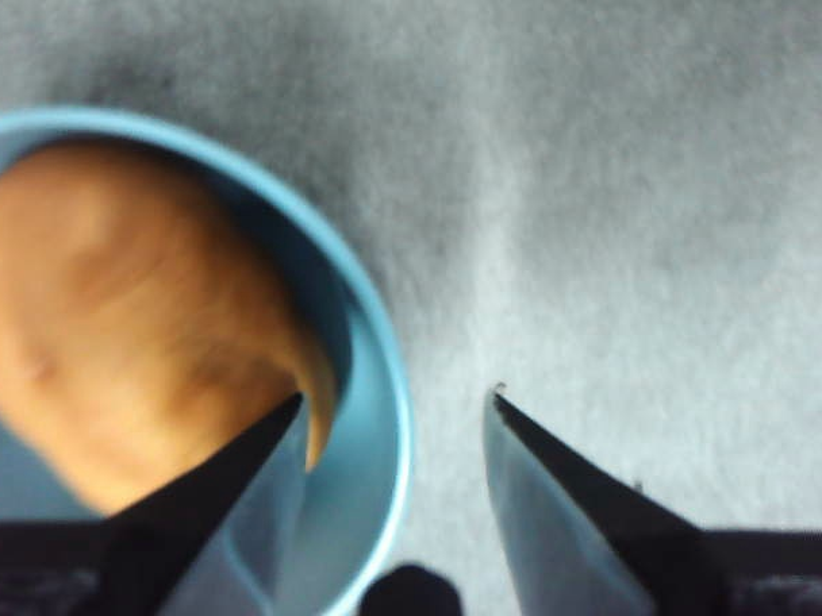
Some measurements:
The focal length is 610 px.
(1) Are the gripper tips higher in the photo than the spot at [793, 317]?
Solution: No.
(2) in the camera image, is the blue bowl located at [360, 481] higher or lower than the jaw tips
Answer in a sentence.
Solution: The blue bowl located at [360, 481] is lower in the camera image.
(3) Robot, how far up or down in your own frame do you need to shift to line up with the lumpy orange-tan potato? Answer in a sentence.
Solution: In the wrist view, the vertical jog that puts the tool tip in line with the lumpy orange-tan potato is 24 millimetres up.
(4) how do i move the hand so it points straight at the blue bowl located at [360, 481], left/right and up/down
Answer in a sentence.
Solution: The horizontal and vertical correction to target the blue bowl is 10 millimetres left and 23 millimetres down.
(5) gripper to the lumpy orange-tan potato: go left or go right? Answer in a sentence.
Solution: Horizontally, the lumpy orange-tan potato is offset from the gripper to the left.
